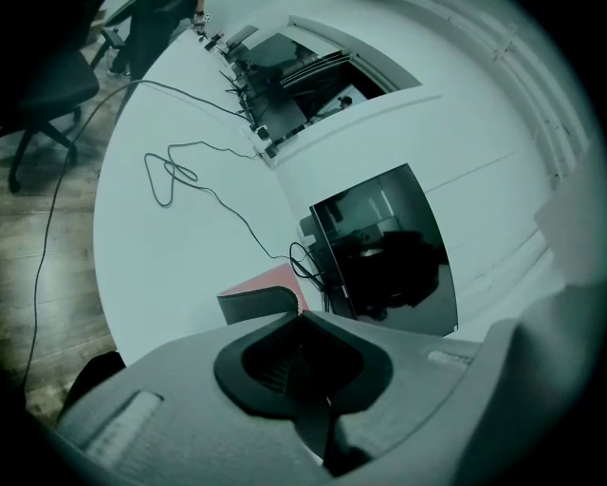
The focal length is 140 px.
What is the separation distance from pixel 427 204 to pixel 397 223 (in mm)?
120

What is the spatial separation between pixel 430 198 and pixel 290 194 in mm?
695

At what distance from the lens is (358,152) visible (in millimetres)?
615

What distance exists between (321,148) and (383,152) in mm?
315

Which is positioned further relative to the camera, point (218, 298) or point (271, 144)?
point (271, 144)

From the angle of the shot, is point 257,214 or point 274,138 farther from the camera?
point 274,138

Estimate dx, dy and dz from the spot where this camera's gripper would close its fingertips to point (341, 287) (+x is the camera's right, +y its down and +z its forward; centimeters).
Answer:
(12.9, 10.1, 35.0)

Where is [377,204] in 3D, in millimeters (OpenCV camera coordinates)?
(241, -117, 418)

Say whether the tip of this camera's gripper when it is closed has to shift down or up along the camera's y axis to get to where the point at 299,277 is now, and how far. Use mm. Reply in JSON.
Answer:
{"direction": "down", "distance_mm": 62}

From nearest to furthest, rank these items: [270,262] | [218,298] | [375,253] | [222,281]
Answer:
[218,298] < [222,281] < [270,262] < [375,253]

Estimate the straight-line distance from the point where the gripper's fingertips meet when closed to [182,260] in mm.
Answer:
174

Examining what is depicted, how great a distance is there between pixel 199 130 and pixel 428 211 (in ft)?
2.25

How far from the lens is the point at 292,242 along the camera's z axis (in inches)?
20.21

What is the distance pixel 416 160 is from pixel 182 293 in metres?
0.93

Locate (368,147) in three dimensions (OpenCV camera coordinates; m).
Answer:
(0.333, -0.465, 0.598)

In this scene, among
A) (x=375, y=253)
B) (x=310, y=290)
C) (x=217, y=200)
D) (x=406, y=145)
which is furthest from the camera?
(x=406, y=145)

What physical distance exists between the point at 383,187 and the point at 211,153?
0.50m

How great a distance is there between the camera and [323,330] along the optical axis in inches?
3.07

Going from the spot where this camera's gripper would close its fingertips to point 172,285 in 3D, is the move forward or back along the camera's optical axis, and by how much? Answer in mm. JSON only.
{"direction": "forward", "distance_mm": 24}

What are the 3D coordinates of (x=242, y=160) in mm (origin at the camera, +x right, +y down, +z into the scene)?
(-189, -260, 408)

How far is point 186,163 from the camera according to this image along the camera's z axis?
20.5 centimetres

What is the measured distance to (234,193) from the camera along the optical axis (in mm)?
318

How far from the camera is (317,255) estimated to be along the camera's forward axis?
0.58 metres

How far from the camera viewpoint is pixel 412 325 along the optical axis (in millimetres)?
378

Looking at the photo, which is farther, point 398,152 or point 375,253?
point 398,152

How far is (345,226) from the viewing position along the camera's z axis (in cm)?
45.3

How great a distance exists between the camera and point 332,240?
0.47 meters
